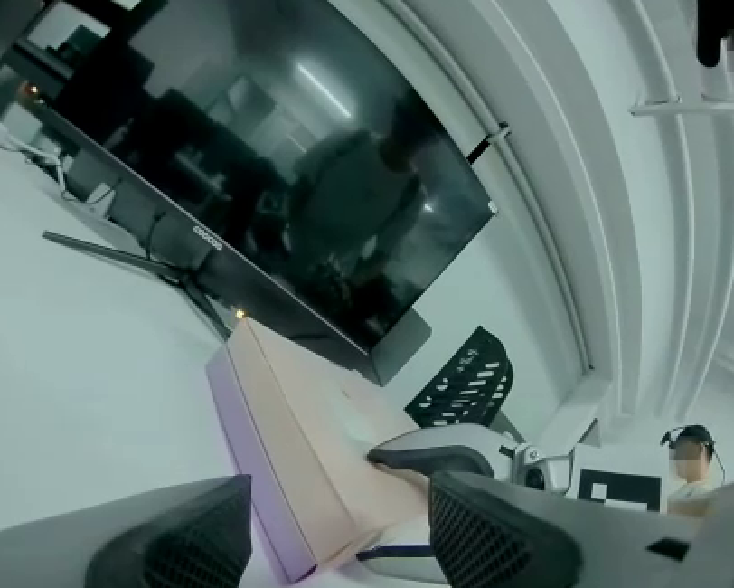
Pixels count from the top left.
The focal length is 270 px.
The point at (x=387, y=406) and the curved monitor at pixel (x=290, y=170) sit about 353 millimetres from each other.
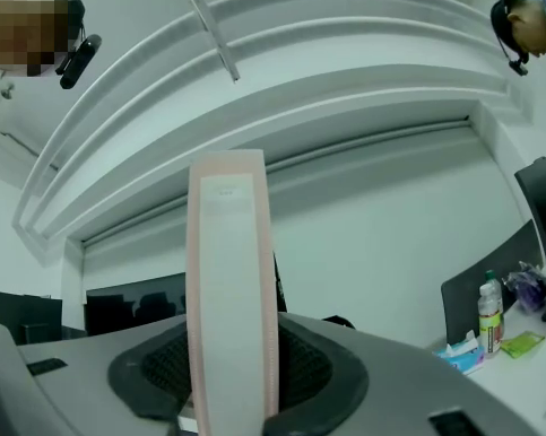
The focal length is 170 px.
The pink folder at pixel (x=231, y=315) and the point at (x=325, y=247) sit about 728 millimetres from each other.
